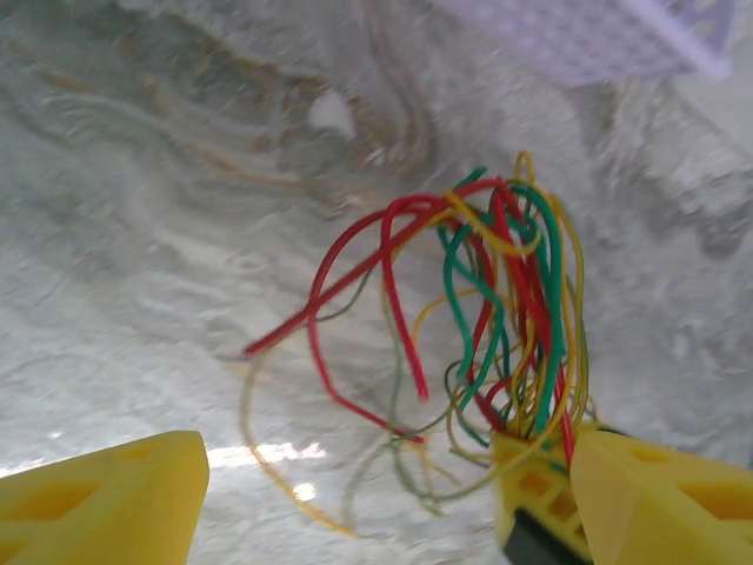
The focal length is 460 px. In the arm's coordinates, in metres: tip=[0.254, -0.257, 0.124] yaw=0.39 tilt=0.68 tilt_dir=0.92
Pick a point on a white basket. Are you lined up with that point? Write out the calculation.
White basket: at (584, 41)
Going straight down, the gripper lands at: (229, 345)
Offset right in the picture ~ 0.149 m
Offset up in the picture ~ 0.130 m
Picture right, in the arm's axes = (cos(yaw), sin(yaw)) = (cos(0.39), sin(0.39)) = (0.925, 0.380)
Picture up, in the arm's axes = (-sin(yaw), cos(yaw)) = (-0.380, 0.925)
Move = offset right * picture right + offset up * picture up = 0.149 * (0.925, 0.380) + 0.130 * (-0.380, 0.925) = (0.088, 0.177) m
Goal = tip + move = (0.254, -0.257) + (0.088, 0.177) = (0.342, -0.080) m
Length of the move = sqrt(0.088**2 + 0.177**2) = 0.198 m
Lined up (within 0.02 m)? 0.198 >= 0.02, so no
